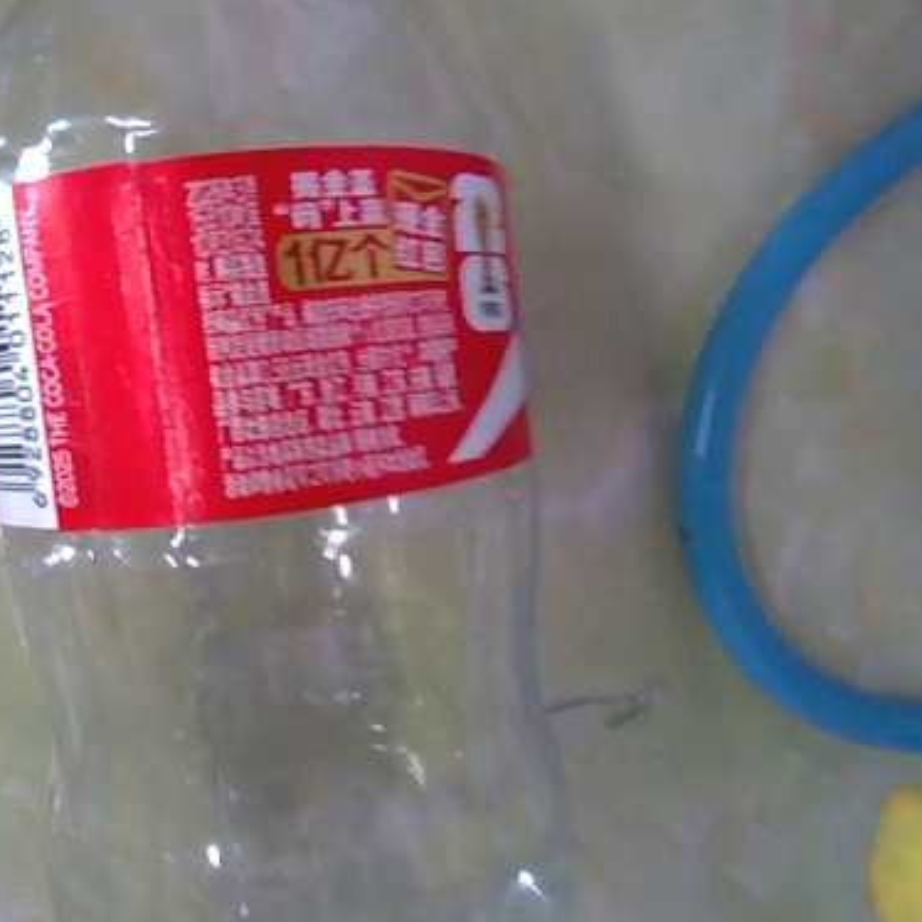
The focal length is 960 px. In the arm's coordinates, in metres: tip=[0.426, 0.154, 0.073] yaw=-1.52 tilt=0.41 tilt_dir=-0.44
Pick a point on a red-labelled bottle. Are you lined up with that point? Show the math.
Red-labelled bottle: pixel (257, 592)
Where the gripper would land: (392, 846)
Error right in the image ≈ -0.012 m
Error up in the image ≈ 0.027 m
Image right, in the arm's axes = (cos(yaw), sin(yaw)) = (cos(-1.52), sin(-1.52)) = (0.051, -0.999)
Image up, in the arm's axes = (-sin(yaw), cos(yaw)) = (0.999, 0.051)
Move = error right * image right + error up * image up = -0.012 * (0.051, -0.999) + 0.027 * (0.999, 0.051) = (0.026, 0.013) m
New position = tip + move = (0.426, 0.154) + (0.026, 0.013) = (0.452, 0.167) m
Length of the move = sqrt(0.026^2 + 0.013^2) = 0.029 m
Lined up (within 0.02 m)? 0.029 >= 0.02, so no
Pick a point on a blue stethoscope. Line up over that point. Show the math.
Blue stethoscope: pixel (797, 679)
Where the gripper would land: (392, 846)
Error right in the image ≈ 0.080 m
Error up in the image ≈ -0.006 m, ignoring height (the point only appears above the landing spot because of the viewpoint)
Image right, in the arm's axes = (cos(yaw), sin(yaw)) = (cos(-1.52), sin(-1.52)) = (0.051, -0.999)
Image up, in the arm's axes = (-sin(yaw), cos(yaw)) = (0.999, 0.051)
Move = error right * image right + error up * image up = 0.080 * (0.051, -0.999) + (-0.006) * (0.999, 0.051) = (-0.002, -0.080) m
New position = tip + move = (0.426, 0.154) + (-0.002, -0.080) = (0.424, 0.074) m
Length of the move = sqrt((-0.002)^2 + (-0.080)^2) = 0.080 m
Lined up already (within 0.02 m)? 0.080 >= 0.02, so no
